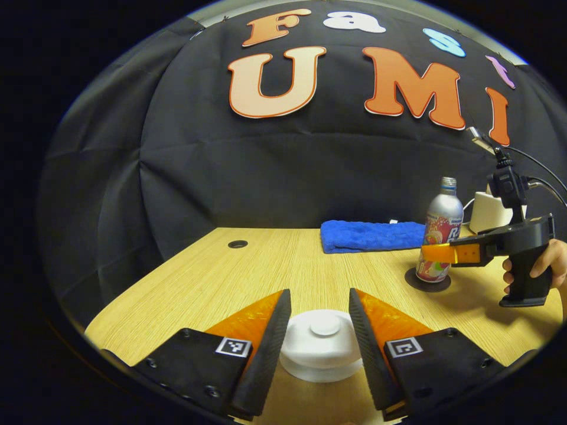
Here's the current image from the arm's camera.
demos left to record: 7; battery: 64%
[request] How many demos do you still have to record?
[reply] I have 7 demos left to record.
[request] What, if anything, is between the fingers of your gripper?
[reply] A round white object with a raised knob on top, like a lid, is between my fingers.
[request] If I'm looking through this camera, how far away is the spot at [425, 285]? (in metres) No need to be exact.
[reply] Roughly 0.22 m.
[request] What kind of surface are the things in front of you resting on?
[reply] A light wooden tabletop
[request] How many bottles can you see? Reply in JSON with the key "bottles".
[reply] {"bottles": 1}
